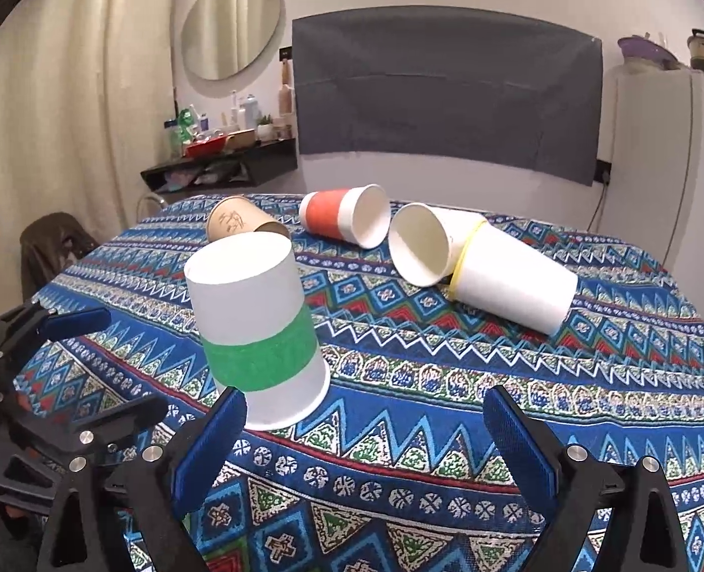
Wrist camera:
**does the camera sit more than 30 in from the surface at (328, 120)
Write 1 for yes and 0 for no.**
1

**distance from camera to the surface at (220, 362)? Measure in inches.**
roughly 5.3 in

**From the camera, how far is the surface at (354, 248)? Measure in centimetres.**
roughly 34.4 cm

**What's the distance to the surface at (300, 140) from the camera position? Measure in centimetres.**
roughly 112.9 cm

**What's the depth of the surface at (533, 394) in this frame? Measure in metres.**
roughly 0.162 m

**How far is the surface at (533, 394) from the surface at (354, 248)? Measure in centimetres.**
roughly 24.1 cm

